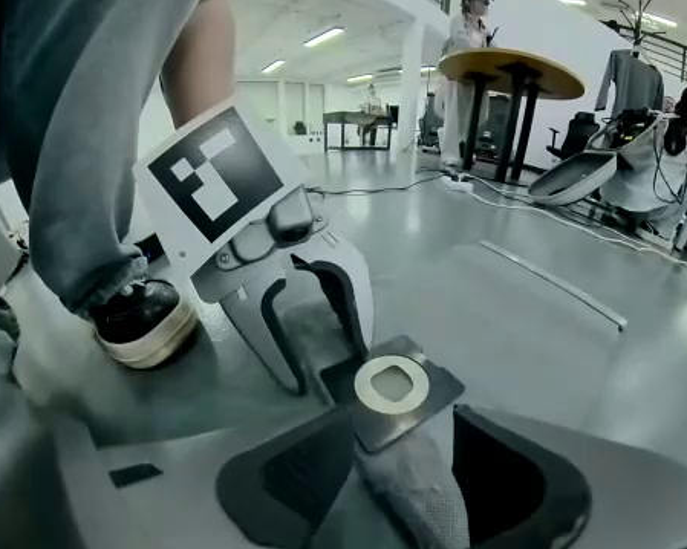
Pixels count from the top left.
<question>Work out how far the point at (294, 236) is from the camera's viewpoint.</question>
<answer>About 168mm</answer>
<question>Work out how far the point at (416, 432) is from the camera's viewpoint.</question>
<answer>About 141mm</answer>
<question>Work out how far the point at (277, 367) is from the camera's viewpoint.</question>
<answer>About 175mm</answer>
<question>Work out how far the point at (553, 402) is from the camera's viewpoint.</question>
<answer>About 133mm</answer>
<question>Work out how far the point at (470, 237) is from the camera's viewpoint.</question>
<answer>About 443mm</answer>
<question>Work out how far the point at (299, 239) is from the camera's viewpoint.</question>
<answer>About 171mm</answer>
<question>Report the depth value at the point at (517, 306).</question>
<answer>About 245mm</answer>
